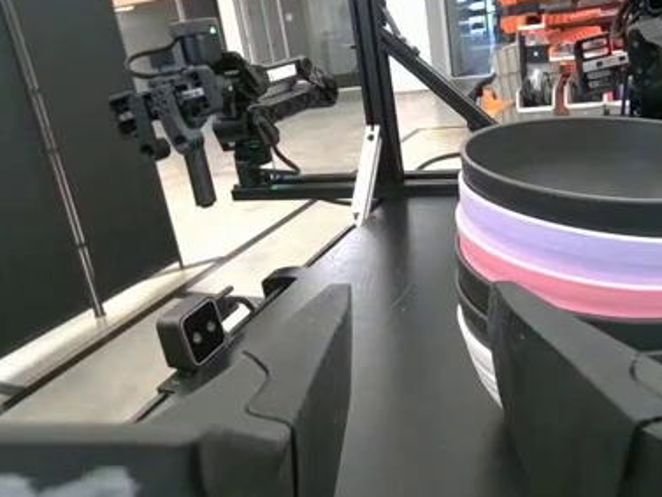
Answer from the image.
Relative to where the hand is now, is the pink bowl at <578, 294> left or right?
=> Right.
Relative to where the hand is now, is the black top bowl at <620, 176> left or right?
=> Right.
Along the approach axis only, how far from the fingertips to the black top bowl at <620, 176>? Answer in centimetres. Roughly is fine. Spell it out.
=> Twenty-three centimetres.
